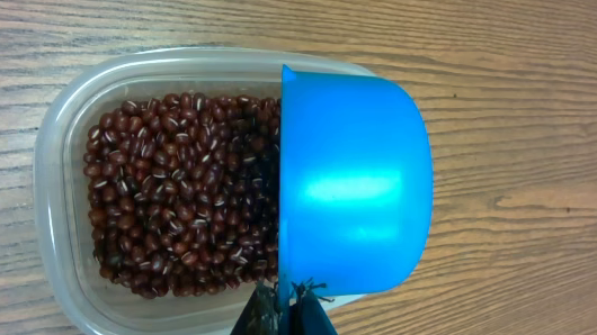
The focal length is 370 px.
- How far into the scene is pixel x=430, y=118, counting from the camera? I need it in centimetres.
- About 28.7cm.
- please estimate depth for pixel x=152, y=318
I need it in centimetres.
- About 14.3cm.
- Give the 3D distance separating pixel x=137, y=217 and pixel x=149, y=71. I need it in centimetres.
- About 6.2cm.
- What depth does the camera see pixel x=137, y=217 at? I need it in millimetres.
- About 154mm.
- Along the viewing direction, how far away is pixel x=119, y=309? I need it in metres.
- About 0.141m.
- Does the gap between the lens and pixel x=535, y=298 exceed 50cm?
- No.
